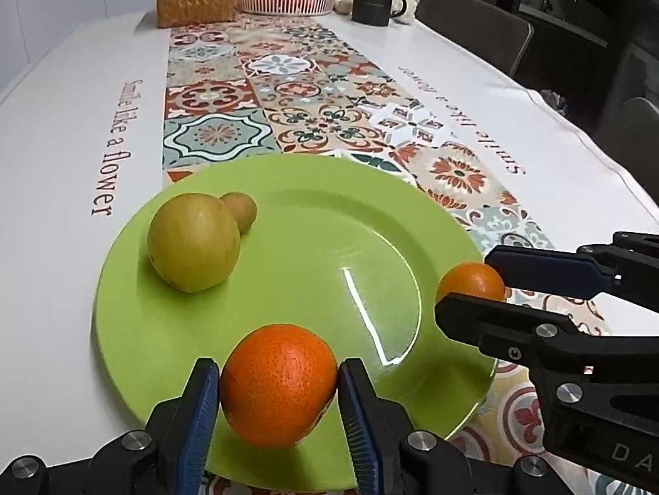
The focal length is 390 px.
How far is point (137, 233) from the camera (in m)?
0.212
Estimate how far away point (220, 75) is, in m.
0.428
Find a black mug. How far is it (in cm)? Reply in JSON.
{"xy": [374, 3], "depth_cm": 63.4}
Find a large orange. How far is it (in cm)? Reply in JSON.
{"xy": [275, 390], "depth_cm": 10.4}
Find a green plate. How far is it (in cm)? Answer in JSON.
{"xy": [333, 253], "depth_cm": 22.6}
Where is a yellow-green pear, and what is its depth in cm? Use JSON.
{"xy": [192, 243], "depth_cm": 17.6}
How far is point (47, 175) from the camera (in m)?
0.288
